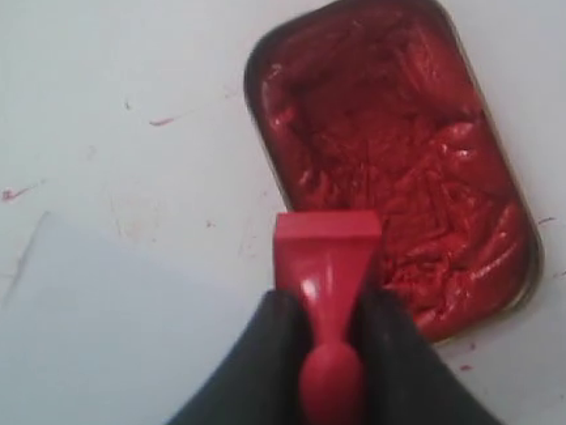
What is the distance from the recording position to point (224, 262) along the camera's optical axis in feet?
0.846

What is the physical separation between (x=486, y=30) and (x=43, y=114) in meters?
0.180

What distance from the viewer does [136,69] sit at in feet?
0.860

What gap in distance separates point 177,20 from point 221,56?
2.3cm

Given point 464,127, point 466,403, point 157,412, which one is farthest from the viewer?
point 157,412

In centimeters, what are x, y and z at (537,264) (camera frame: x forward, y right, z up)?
(23.5, 9.5, -1.9)

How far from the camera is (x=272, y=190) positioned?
257 mm

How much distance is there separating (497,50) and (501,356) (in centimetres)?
12.2

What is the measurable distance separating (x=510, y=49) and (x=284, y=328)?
7.69 inches

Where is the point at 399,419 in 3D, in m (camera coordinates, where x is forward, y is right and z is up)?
(0.079, 0.014, -0.025)

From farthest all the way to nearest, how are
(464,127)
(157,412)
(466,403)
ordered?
(157,412), (464,127), (466,403)

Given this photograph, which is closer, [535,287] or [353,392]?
[353,392]

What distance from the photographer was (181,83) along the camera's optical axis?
0.261 metres

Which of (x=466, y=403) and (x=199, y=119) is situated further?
(x=199, y=119)

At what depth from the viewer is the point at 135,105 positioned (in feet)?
0.859

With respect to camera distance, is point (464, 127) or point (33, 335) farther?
point (33, 335)

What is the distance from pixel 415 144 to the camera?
246 millimetres

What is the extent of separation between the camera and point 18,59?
26.5 cm

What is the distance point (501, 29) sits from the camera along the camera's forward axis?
0.253m

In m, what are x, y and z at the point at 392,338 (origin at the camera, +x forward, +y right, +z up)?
(0.097, 0.017, -0.019)

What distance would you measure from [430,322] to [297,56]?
11.0 cm

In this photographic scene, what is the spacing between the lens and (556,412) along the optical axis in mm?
250

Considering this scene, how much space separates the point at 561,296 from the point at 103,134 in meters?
0.193
